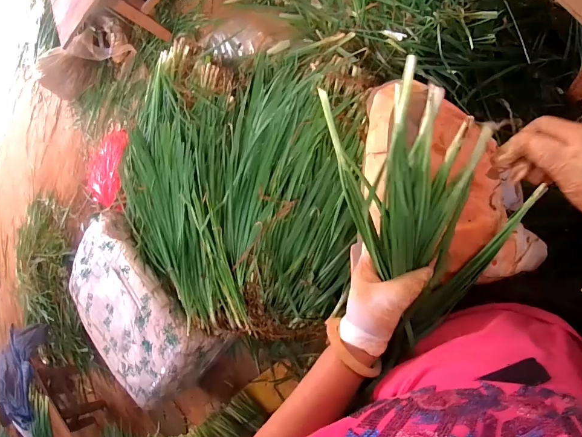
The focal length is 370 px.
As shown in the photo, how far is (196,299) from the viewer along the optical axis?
32.07 inches

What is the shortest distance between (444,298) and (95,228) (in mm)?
912

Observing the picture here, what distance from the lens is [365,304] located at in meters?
0.342

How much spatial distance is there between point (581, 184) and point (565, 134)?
0.046 meters

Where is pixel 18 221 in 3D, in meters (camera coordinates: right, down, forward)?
(-1.554, 0.041, 1.688)

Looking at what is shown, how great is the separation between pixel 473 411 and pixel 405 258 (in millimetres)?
167

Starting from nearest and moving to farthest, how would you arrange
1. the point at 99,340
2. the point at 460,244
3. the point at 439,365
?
the point at 439,365
the point at 460,244
the point at 99,340

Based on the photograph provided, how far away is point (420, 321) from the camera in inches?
14.79

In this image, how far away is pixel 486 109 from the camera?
2.219 ft

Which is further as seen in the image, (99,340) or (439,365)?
(99,340)

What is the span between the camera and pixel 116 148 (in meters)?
1.201

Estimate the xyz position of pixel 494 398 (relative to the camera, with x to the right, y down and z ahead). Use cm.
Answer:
(14.9, 14.0, 22.6)

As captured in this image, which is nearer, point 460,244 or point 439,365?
point 439,365

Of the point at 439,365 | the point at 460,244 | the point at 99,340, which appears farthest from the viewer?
the point at 99,340

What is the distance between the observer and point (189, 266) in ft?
2.637

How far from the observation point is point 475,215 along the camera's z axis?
16.12 inches

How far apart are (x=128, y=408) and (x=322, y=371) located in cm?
129.2

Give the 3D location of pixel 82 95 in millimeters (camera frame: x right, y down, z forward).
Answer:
(-948, -527, 1411)

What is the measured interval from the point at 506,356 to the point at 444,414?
0.102 metres

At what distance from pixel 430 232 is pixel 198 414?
108.2 centimetres

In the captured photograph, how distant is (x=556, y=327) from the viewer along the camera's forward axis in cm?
31.0

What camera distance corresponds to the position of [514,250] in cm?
41.1
